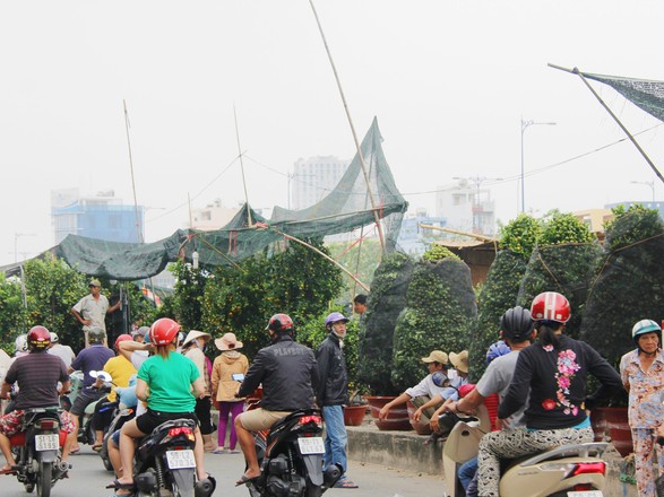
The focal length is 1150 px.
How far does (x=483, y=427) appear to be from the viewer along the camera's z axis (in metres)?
7.66

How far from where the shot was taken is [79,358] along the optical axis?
15.9 metres

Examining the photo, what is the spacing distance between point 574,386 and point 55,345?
1274 centimetres

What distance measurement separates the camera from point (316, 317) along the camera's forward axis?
19499 millimetres

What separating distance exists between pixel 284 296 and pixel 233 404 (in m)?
4.11

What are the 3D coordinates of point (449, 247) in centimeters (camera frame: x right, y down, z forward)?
(252, -1, 2475)

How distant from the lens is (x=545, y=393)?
6.77m

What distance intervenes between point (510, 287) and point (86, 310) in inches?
528

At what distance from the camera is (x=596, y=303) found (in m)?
10.9

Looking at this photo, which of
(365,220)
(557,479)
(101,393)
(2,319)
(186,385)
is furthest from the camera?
(2,319)

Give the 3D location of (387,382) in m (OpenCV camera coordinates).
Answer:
(0.73, 1.76, 15.13)

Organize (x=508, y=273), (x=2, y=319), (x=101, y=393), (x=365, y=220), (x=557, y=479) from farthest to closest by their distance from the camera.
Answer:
(x=2, y=319)
(x=365, y=220)
(x=101, y=393)
(x=508, y=273)
(x=557, y=479)

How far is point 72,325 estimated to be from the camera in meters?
27.3

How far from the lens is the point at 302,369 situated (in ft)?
32.0

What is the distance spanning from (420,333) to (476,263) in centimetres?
1298

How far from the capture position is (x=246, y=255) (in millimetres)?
20244

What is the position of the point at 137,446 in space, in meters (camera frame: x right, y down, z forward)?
(-1.53, 1.56, 9.09)

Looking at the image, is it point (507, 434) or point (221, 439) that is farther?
point (221, 439)

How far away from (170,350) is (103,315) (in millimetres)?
15295

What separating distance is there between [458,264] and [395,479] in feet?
9.62

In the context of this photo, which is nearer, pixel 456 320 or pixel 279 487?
pixel 279 487

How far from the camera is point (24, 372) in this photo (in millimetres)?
11791
